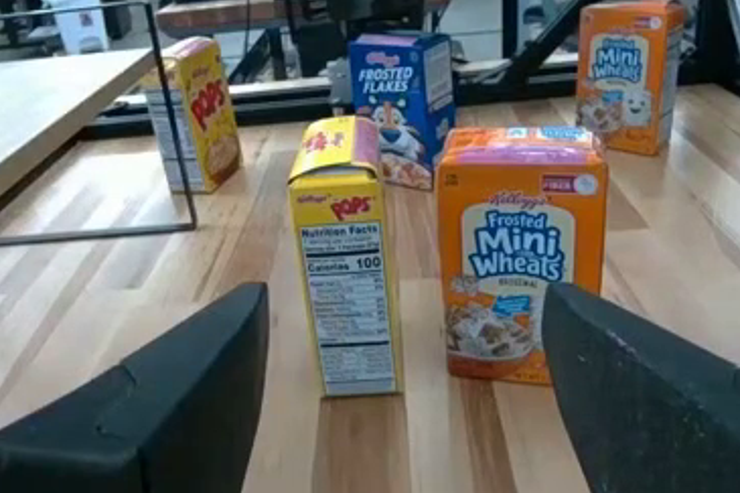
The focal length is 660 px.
> The length of the yellow cereal box seen at column 335, row 183 is what?
139 millimetres
> What's the minimum gripper opening that fits around the yellow cereal box seen at column 335, row 183?
43 millimetres
> Quick one: depth of the yellow cereal box seen at column 335, row 183?
286 millimetres
